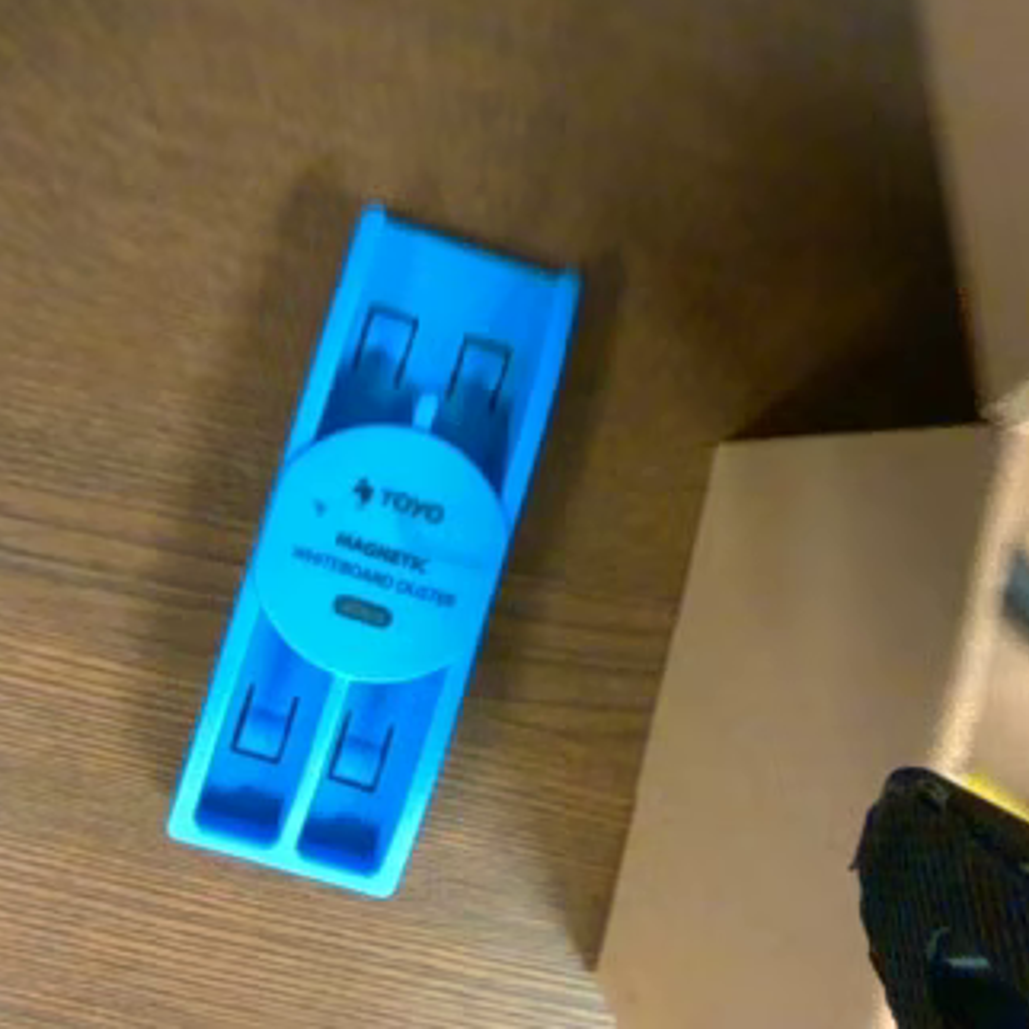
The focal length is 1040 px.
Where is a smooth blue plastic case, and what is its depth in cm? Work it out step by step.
Pixel: (321, 736)
Edges: (279, 868), (477, 250)
Apparent size = √((477 - 279)² + (868 - 250)²) = 649 px
Physical size ≈ 14.5 cm
Depth = focal length × physical size / apparent size = 1040 × 14.5 / 649 = 23.2 cm
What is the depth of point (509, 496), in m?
0.223
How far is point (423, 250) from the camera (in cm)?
24.0
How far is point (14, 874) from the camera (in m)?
0.238
